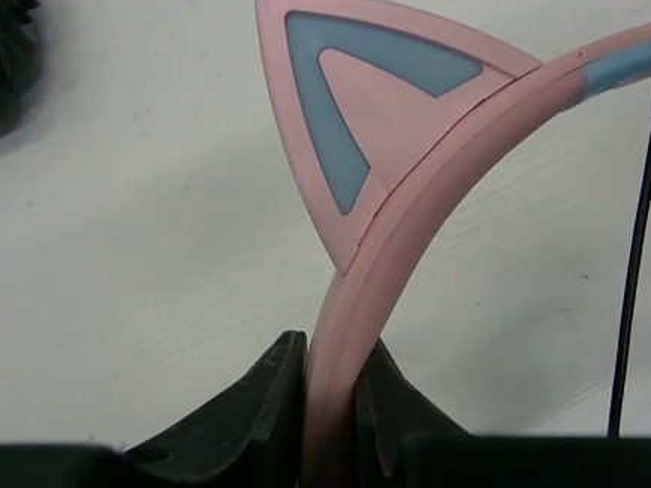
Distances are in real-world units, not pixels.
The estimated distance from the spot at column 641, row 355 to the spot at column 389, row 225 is 12 in.
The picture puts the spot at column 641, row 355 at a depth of 14 in.
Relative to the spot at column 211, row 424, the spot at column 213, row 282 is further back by 11 in.
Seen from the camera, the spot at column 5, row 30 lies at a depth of 14 in.
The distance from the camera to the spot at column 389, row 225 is 4 in.
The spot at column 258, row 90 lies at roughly 15 in from the camera.
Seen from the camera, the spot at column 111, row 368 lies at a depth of 14 in.
